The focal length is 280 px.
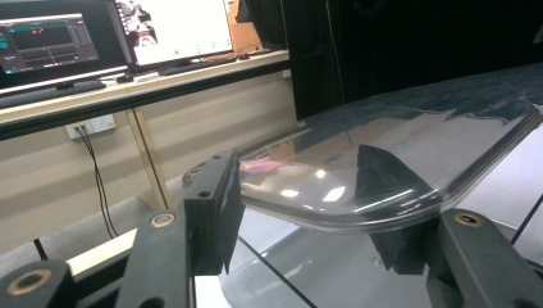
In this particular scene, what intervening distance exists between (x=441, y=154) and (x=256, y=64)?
116.7cm

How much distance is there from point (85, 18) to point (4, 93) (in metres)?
0.484

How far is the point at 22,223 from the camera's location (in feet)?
3.516

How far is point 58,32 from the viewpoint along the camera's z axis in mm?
1273

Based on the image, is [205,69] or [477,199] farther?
[205,69]

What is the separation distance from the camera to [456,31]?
1126 mm

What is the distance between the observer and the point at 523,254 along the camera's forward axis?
0.702ft

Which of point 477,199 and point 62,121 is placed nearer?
point 477,199

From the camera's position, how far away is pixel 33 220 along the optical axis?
3.581 feet

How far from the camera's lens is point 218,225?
0.254ft

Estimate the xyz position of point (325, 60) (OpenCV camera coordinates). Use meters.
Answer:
(0.267, -0.462, 1.378)

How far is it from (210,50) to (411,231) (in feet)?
5.849

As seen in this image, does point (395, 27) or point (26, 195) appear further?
point (395, 27)

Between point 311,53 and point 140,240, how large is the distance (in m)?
1.390

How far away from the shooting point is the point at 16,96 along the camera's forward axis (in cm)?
122.8

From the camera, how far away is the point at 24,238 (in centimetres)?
109.1

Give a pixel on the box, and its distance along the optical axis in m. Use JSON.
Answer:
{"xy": [307, 275], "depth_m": 0.229}

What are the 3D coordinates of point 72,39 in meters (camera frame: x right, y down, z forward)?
(-0.948, -0.545, 1.307)

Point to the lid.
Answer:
(384,140)
